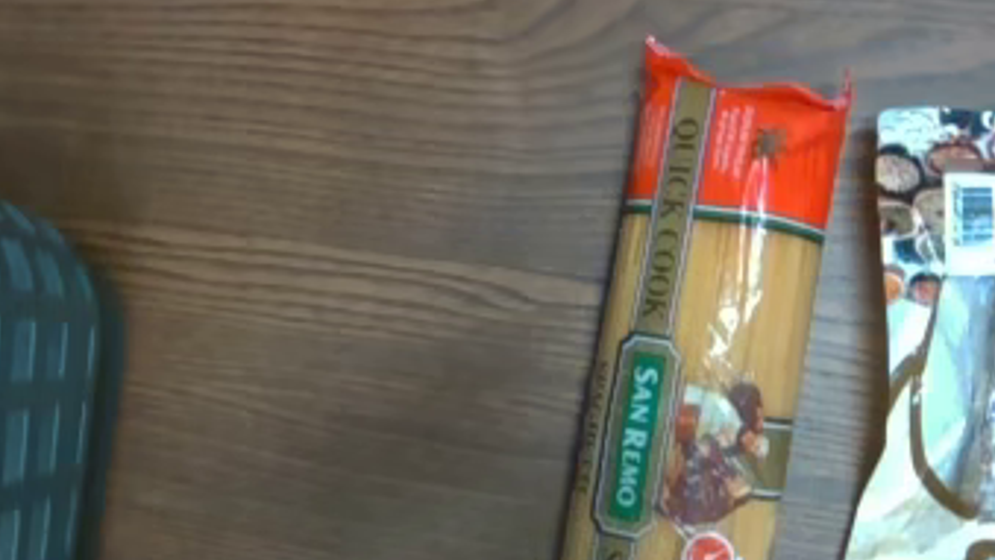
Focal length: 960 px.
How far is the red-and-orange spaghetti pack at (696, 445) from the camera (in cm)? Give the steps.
Physical size ≈ 8.0 cm
Edges: (585, 425), (784, 462)
Size in pixels = √((784 − 585)² + (462 − 425)²) = 202 px
Distance from the camera = focal length × physical size ÷ size in pixels = 960 × 8.0 ÷ 202 = 38.0 cm
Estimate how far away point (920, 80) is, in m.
0.394
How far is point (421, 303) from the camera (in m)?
0.417
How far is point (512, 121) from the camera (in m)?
0.412
